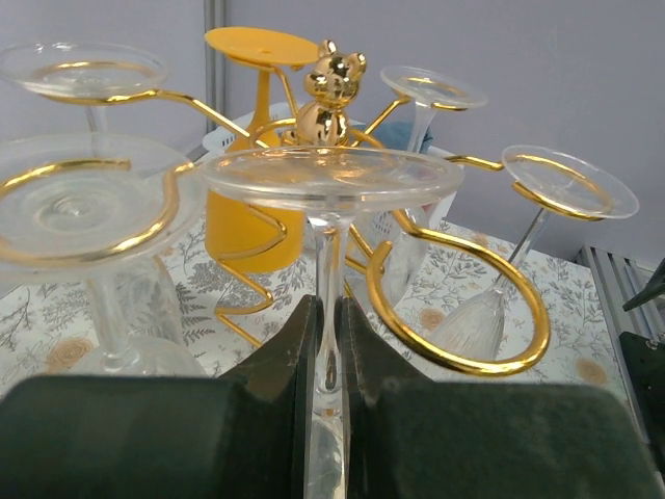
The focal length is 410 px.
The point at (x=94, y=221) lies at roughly 4 inches from the camera.
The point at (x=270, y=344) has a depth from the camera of 4 inches.
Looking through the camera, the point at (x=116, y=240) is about 4 inches away.
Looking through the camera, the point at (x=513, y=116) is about 25 inches away.
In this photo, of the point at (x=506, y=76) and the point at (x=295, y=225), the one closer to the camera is the point at (x=295, y=225).
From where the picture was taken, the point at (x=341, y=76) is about 6 inches away.
